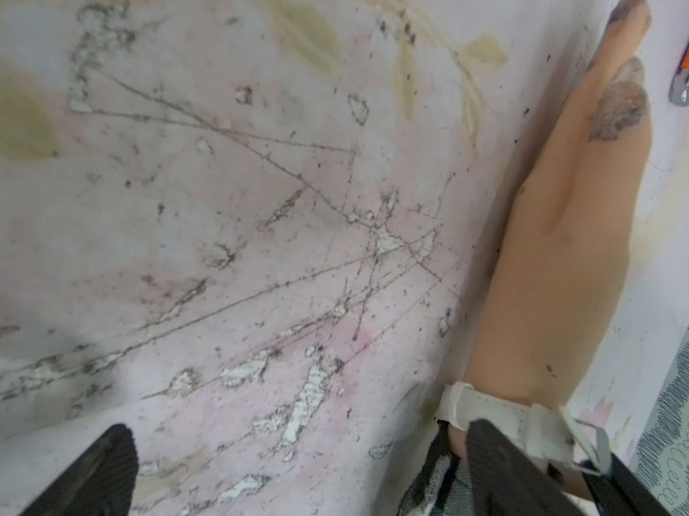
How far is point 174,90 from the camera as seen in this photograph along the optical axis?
89 millimetres

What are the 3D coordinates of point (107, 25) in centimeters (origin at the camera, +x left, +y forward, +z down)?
(5.1, 7.6, -4.7)

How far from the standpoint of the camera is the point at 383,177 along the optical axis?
144mm

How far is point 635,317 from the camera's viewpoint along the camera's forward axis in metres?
0.418

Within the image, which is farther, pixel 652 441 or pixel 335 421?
pixel 652 441

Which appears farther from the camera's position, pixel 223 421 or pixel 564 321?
pixel 564 321

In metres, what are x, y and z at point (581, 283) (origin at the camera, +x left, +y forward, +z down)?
(-0.095, 0.174, 0.009)

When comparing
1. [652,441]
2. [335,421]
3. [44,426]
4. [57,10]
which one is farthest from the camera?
[652,441]

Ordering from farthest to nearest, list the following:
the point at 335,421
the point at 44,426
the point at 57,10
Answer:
the point at 335,421 → the point at 44,426 → the point at 57,10

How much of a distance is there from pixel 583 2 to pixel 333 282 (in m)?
0.181

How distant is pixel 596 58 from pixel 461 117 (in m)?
0.072

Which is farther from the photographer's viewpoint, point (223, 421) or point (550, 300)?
point (550, 300)

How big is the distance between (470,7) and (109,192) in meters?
0.140

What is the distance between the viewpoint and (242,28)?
0.311 feet

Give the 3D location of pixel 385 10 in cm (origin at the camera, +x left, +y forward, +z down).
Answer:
(-1.3, 12.2, -7.4)

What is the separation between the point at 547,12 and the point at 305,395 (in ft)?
0.610

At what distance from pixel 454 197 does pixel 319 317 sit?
0.255 ft

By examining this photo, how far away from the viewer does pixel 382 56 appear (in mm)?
127

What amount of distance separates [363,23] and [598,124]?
114 millimetres

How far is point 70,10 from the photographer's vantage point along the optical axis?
71 mm

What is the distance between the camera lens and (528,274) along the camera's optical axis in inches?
7.13

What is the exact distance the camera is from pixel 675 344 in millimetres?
581

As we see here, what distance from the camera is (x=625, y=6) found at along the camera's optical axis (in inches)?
7.03
